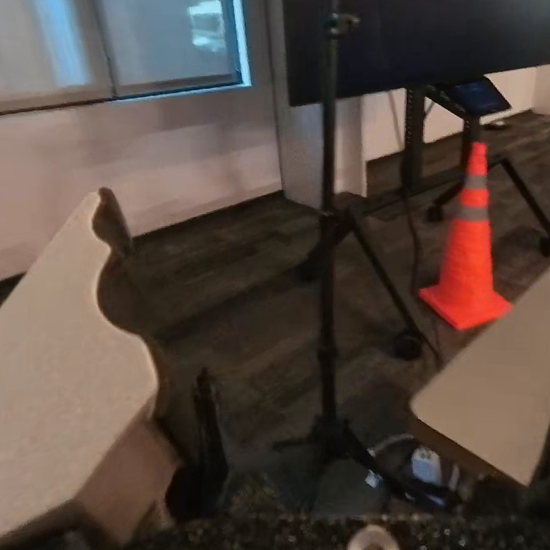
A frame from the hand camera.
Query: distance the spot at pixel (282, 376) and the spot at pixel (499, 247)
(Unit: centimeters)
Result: roughly 139.7 cm
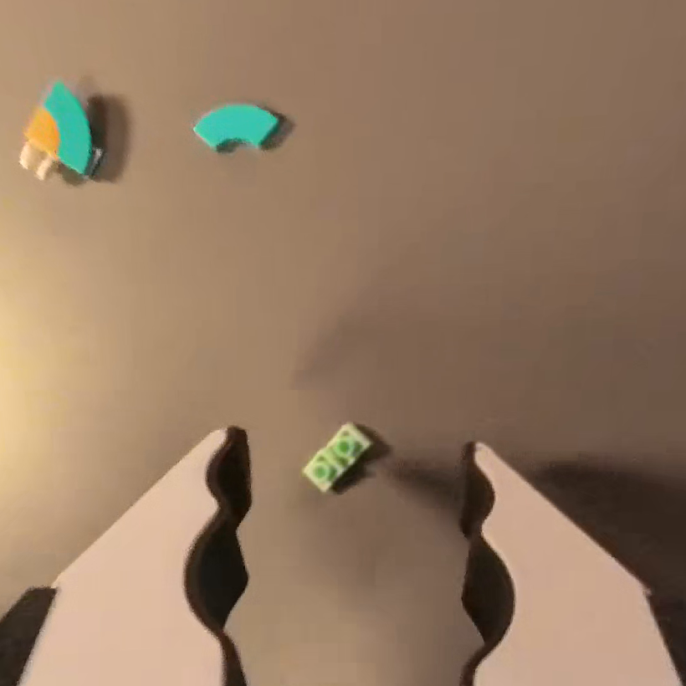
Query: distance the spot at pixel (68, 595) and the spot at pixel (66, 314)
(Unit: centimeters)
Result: roughly 11.8 cm
